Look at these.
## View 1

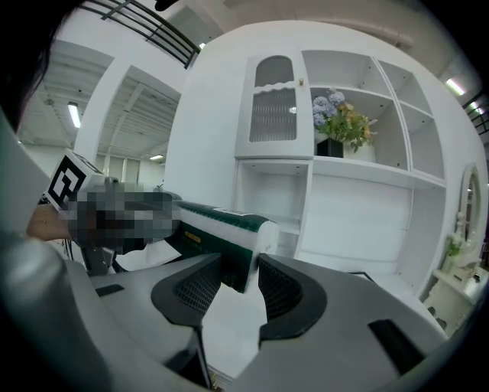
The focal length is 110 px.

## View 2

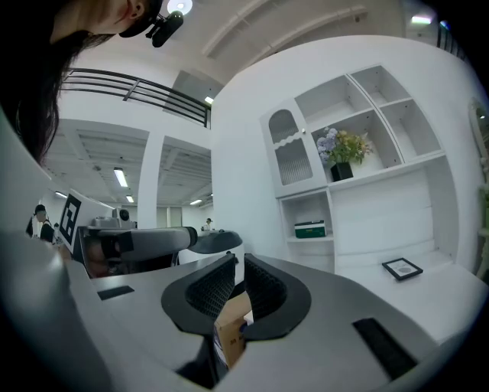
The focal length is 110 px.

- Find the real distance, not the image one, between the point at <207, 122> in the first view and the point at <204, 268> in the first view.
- 111.0cm.
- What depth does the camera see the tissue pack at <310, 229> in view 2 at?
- 54.0cm.
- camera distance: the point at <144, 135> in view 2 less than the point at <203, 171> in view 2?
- Yes.
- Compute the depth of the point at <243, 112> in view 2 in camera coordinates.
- 132.8cm.
